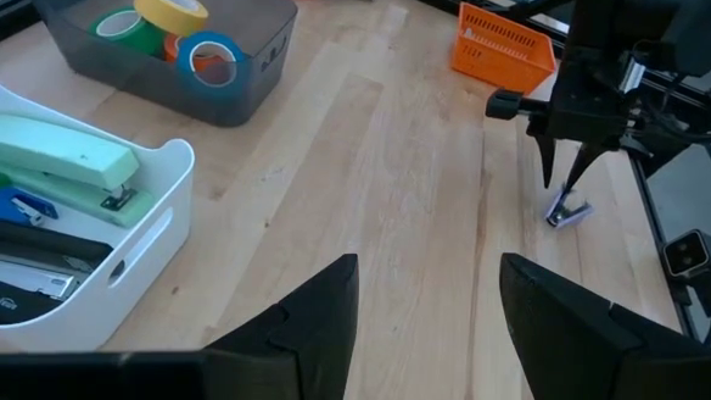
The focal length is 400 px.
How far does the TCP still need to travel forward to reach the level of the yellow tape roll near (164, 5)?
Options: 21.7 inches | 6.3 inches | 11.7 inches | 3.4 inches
11.7 inches
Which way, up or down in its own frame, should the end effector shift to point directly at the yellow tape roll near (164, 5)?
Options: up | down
up
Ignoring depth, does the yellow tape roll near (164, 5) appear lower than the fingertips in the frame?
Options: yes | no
no
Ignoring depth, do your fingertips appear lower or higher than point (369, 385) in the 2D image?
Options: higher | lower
higher
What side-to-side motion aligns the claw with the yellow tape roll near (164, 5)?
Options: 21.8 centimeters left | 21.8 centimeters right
21.8 centimeters left
